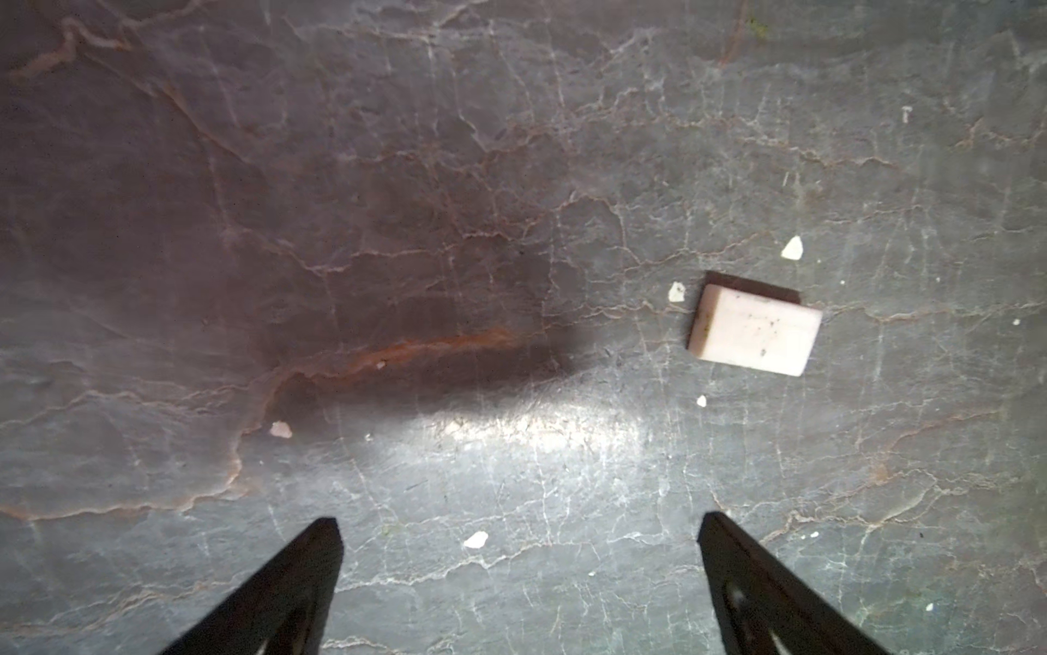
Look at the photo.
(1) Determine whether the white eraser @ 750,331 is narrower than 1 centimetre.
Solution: No
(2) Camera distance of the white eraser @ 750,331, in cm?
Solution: 13.1 centimetres
